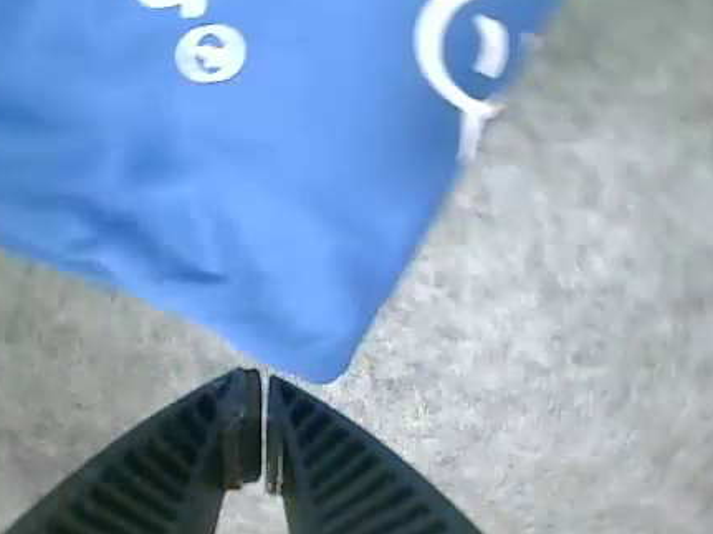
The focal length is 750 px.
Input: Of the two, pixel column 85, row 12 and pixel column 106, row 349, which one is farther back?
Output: pixel column 106, row 349
